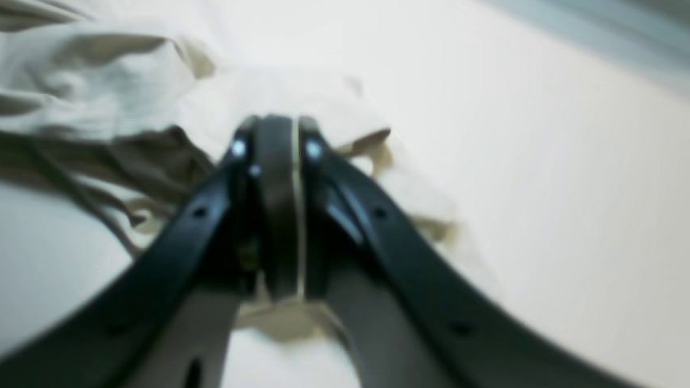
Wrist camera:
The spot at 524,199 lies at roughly 32.9 cm from the camera.
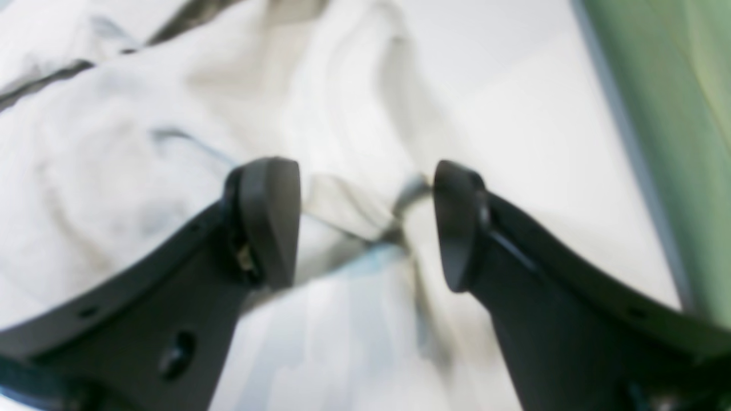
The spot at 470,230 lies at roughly 8.2 cm from the camera.
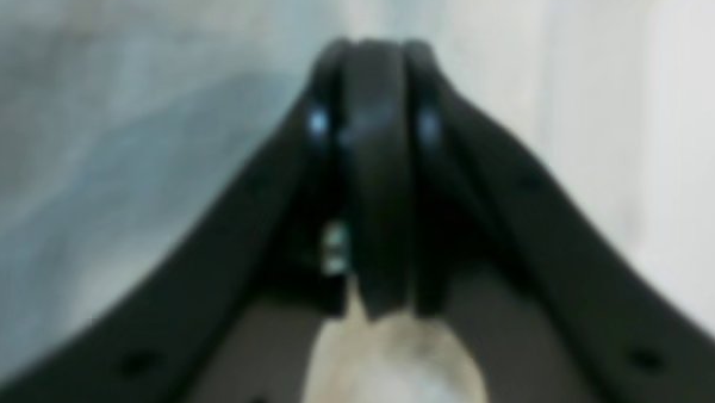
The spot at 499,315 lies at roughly 8.1 cm from the camera.
